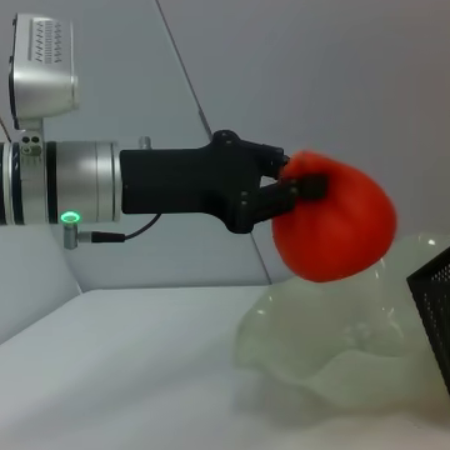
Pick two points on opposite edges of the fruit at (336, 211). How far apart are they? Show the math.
Physical size: about 7.9 cm
Edge pixels: (313, 281), (351, 166)
Size in the image = sqrt((351 - 313)^2 + (281 - 166)^2) = 121 px
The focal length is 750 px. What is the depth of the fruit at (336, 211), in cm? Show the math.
Depth = focal length * physical size / size in the image = 750 * 7.9 / 121 = 49.0 cm
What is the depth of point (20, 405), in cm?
80.8
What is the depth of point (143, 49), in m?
0.84
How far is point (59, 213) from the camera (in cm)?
49.4
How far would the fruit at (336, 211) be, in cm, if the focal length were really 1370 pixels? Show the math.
Depth = focal length * physical size / size in the image = 1370 * 7.9 / 121 = 89.4 cm
